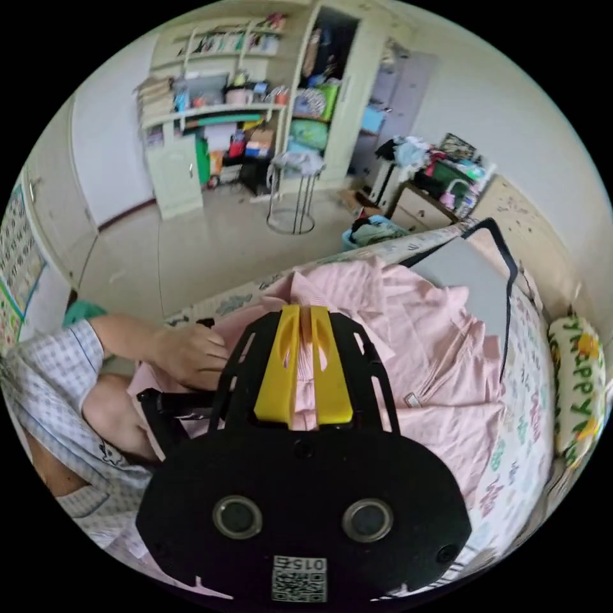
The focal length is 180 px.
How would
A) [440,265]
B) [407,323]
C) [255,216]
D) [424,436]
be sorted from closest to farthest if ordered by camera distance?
[424,436] → [407,323] → [440,265] → [255,216]

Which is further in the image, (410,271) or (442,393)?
(410,271)

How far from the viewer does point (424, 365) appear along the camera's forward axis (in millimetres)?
316

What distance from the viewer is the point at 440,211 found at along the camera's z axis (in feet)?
3.78

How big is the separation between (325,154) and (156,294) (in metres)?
2.15

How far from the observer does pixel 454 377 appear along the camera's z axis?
0.30 meters

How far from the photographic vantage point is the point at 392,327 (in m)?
0.36

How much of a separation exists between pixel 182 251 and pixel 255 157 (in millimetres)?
1154

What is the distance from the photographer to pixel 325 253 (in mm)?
1331

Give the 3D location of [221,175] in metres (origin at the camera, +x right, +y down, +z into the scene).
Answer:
(-1.023, -1.622, 1.676)

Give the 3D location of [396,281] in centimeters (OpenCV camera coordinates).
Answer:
(24.5, -7.2, 44.2)

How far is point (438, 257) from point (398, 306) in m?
0.45

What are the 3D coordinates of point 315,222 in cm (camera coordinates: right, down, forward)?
(8.6, -79.9, 154.6)

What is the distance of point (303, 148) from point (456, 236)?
70.05 inches

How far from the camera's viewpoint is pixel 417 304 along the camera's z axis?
409mm

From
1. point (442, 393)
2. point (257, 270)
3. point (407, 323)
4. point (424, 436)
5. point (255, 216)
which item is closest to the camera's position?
point (424, 436)

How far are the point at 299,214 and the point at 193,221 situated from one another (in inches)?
39.39

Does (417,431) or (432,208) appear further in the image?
(432,208)

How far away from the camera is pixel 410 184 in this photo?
127.5 cm

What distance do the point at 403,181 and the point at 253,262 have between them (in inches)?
65.16

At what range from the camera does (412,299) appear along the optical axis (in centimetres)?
41.9

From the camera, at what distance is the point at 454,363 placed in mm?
321
